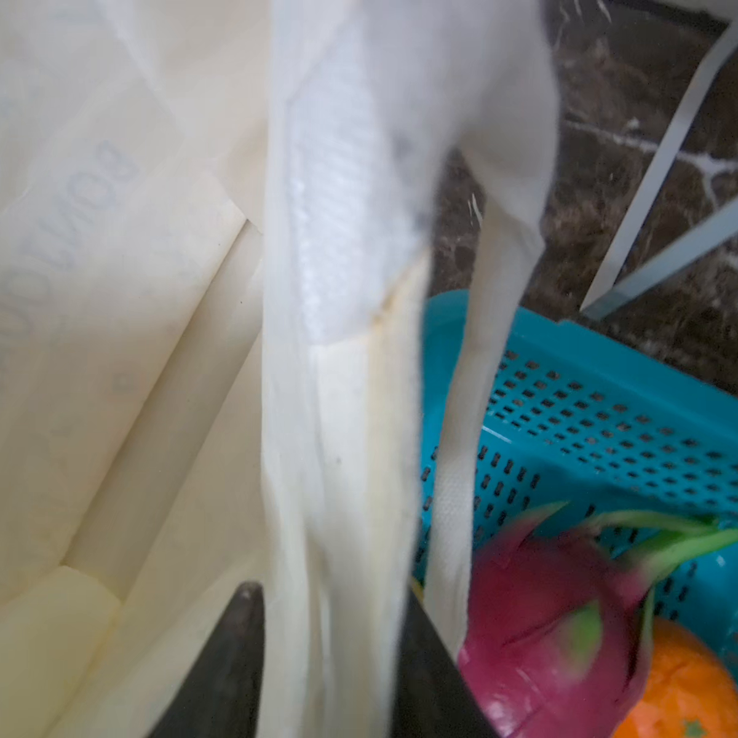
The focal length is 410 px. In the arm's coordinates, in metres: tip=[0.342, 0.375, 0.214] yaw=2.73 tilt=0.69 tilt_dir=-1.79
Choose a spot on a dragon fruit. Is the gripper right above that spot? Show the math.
Dragon fruit: at (555, 657)
Where the gripper would land: (364, 507)
Gap right in the picture ≈ 0.085 m
Gap up in the picture ≈ -0.048 m
Picture right, in the arm's axes = (cos(yaw), sin(yaw)) = (cos(2.73), sin(2.73)) = (-0.916, 0.400)
Picture up, in the arm's axes = (-sin(yaw), cos(yaw)) = (-0.400, -0.916)
Move = gap right · picture right + gap up · picture up = 0.085 · (-0.916, 0.400) + (-0.048) · (-0.400, -0.916) = (-0.059, 0.078) m
Goal = tip + move = (0.342, 0.375) + (-0.059, 0.078) = (0.283, 0.453) m
Distance to move = √((-0.059)² + 0.078²) = 0.098 m
Lined up (within 0.02 m)? 0.098 ≥ 0.02, so no
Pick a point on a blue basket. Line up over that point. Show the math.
Blue basket: at (608, 432)
Where the gripper would land: (364, 507)
Gap right in the picture ≈ 0.133 m
Gap up in the picture ≈ 0.043 m
Picture right, in the arm's axes = (cos(yaw), sin(yaw)) = (cos(2.73), sin(2.73)) = (-0.916, 0.400)
Picture up, in the arm's axes = (-sin(yaw), cos(yaw)) = (-0.400, -0.916)
Move = gap right · picture right + gap up · picture up = 0.133 · (-0.916, 0.400) + 0.043 · (-0.400, -0.916) = (-0.139, 0.014) m
Goal = tip + move = (0.342, 0.375) + (-0.139, 0.014) = (0.203, 0.389) m
Distance to move = √((-0.139)² + 0.014²) = 0.140 m
Lined up already (within 0.02 m)? 0.140 ≥ 0.02, so no
